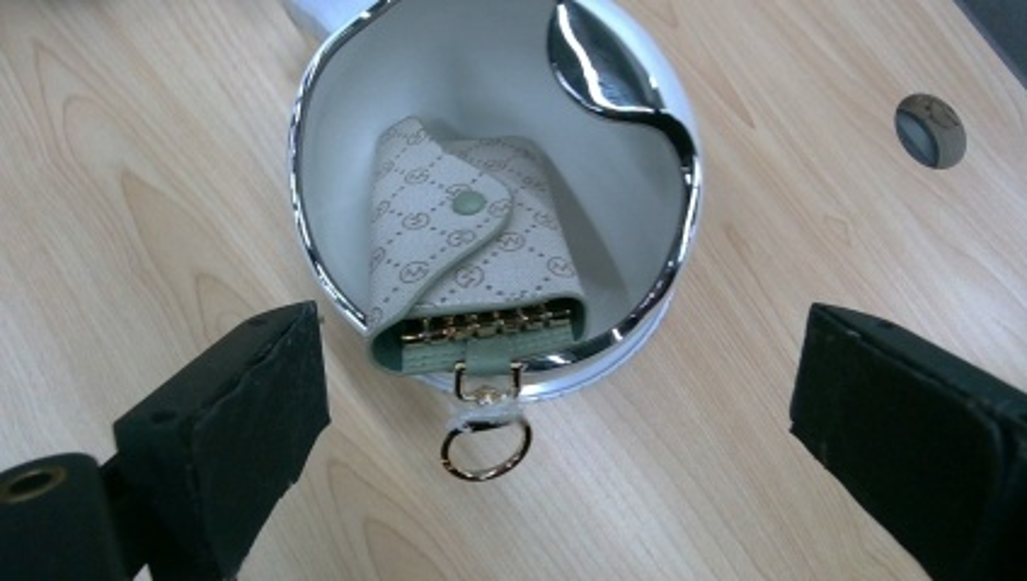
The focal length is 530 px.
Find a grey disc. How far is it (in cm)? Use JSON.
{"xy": [933, 127], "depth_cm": 31.6}
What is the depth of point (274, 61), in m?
0.250
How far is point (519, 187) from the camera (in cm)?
18.2
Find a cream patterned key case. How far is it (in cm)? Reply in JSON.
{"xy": [468, 250], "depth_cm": 15.2}
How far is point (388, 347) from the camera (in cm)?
14.9
